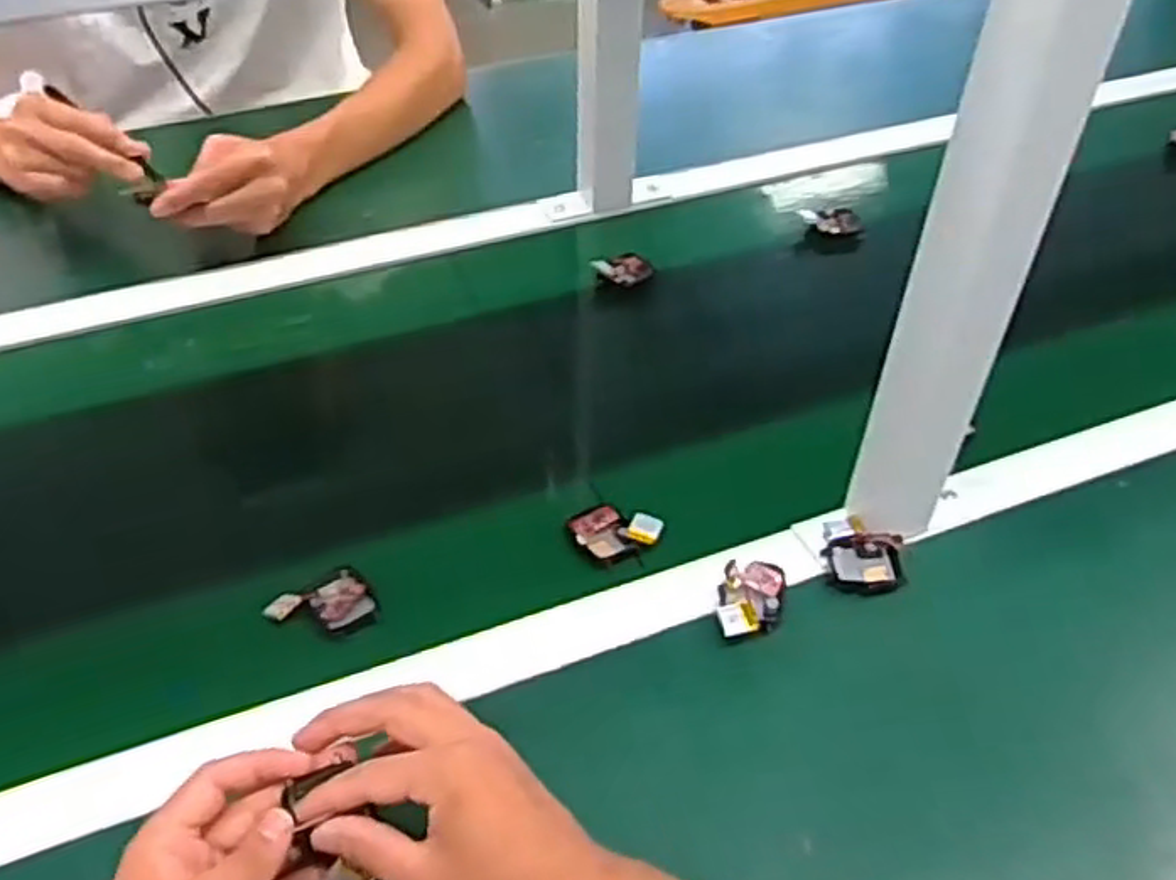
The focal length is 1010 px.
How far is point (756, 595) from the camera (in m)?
0.601
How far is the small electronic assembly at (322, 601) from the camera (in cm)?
60.8
